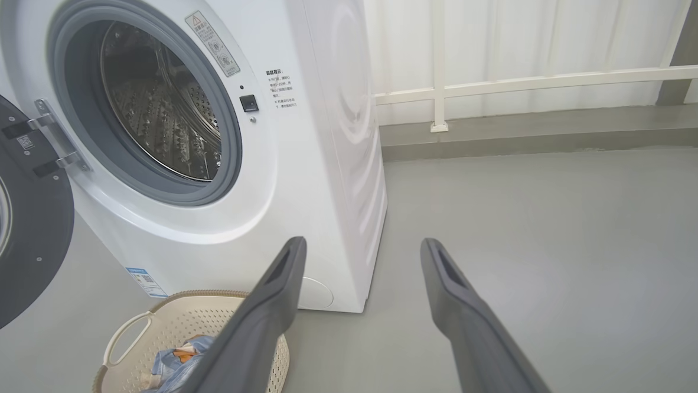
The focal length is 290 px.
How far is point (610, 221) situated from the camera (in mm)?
720

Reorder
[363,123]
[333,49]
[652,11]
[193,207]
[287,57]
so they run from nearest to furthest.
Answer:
[287,57] → [333,49] → [193,207] → [363,123] → [652,11]

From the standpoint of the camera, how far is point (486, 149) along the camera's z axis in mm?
1123

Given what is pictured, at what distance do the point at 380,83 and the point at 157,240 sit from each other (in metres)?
1.024

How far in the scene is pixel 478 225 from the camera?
0.803 m

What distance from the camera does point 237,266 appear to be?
1.950 ft

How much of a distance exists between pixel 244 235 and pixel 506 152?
1006 millimetres

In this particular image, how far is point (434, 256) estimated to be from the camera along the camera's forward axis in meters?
0.093

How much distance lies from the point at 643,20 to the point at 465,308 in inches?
55.98

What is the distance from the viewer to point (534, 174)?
0.969 meters

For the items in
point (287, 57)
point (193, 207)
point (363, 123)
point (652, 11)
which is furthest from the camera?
point (652, 11)

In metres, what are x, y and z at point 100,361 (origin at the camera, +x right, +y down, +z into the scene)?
(-0.581, 0.383, 0.635)

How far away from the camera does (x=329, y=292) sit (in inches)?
22.73

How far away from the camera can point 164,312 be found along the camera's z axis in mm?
567

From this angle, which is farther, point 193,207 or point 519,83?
point 519,83

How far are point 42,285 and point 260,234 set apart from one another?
0.414 meters

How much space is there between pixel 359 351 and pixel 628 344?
0.482m

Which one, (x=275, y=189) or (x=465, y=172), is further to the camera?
(x=465, y=172)

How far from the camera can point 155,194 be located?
0.560 metres

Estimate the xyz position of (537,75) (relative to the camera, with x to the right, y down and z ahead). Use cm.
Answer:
(71.3, -45.5, 111.2)

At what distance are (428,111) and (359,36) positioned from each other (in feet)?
2.500

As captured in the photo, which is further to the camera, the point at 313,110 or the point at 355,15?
the point at 355,15

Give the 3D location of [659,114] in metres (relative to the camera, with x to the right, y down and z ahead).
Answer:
(1.141, -0.304, 1.026)
